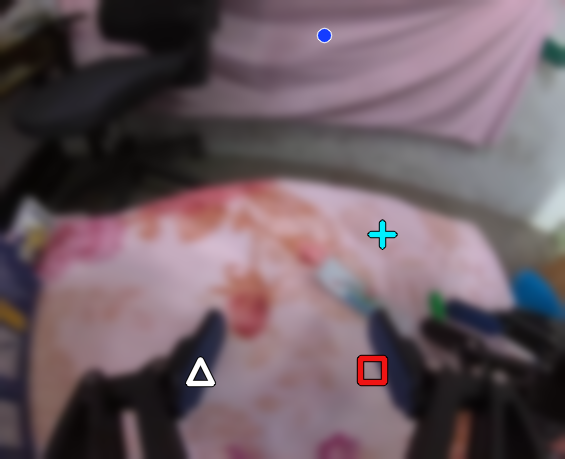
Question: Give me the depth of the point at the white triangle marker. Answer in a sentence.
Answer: It's about 74 mm away.

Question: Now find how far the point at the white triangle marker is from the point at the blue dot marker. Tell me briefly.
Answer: Approximately 858 mm.

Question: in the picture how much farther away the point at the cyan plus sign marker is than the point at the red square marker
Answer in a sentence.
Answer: It's 74 mm deeper.

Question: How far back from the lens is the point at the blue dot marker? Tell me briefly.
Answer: Somewhere near 601 mm.

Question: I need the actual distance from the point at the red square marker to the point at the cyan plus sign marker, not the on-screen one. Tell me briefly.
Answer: Straight line: 109 mm.

